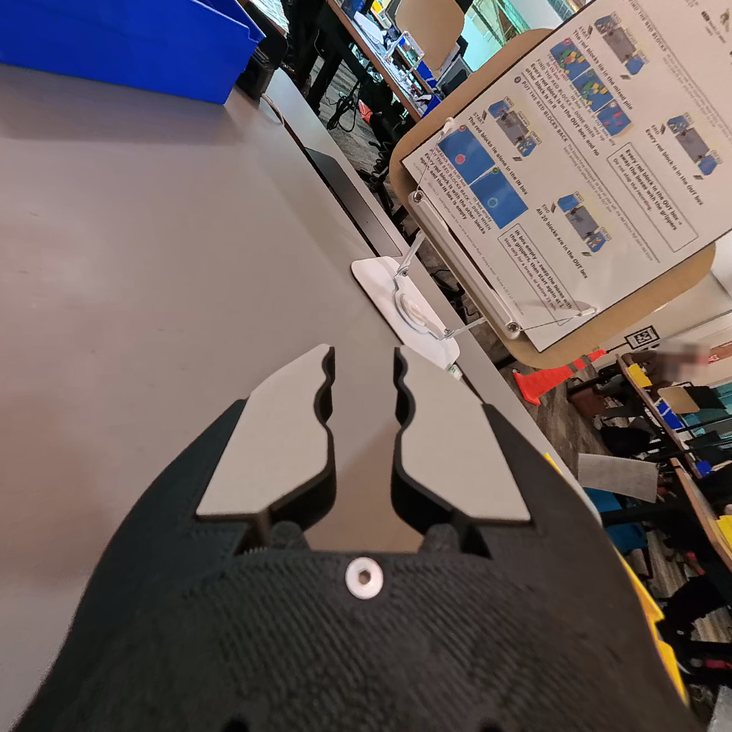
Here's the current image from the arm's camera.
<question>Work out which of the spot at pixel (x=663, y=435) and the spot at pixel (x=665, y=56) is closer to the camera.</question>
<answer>spot at pixel (x=665, y=56)</answer>
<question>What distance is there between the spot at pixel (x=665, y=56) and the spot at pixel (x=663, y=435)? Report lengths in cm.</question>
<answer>478.8</answer>
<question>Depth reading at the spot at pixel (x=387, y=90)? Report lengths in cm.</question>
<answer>166.9</answer>
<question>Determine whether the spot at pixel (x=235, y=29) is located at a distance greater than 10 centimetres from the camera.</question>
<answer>Yes.</answer>
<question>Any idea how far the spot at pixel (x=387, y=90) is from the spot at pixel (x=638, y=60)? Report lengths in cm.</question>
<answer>178.9</answer>
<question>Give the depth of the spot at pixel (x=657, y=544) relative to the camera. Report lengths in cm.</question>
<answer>327.2</answer>
